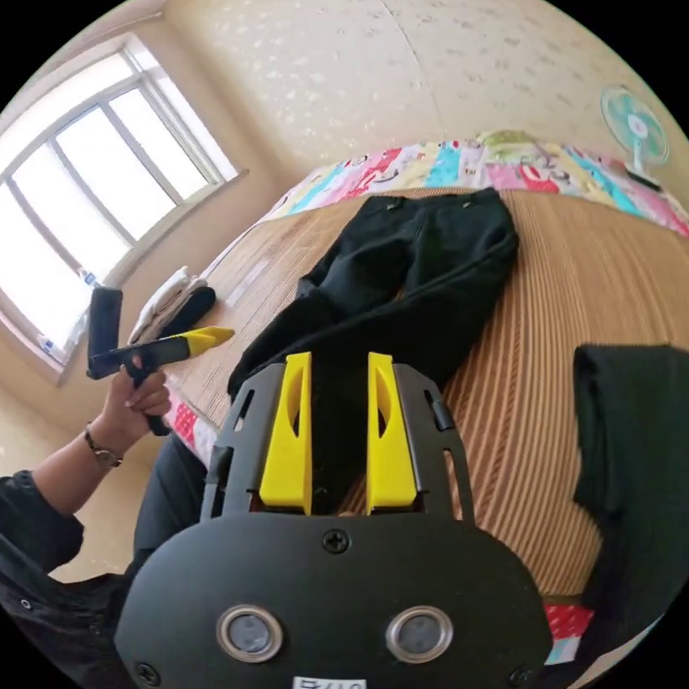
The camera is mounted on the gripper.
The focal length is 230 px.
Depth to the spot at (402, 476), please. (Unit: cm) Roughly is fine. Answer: 6 centimeters
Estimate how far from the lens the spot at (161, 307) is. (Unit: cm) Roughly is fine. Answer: 71 centimeters
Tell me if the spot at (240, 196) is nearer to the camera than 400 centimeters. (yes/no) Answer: yes
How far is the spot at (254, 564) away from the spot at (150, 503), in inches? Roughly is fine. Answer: 24 inches
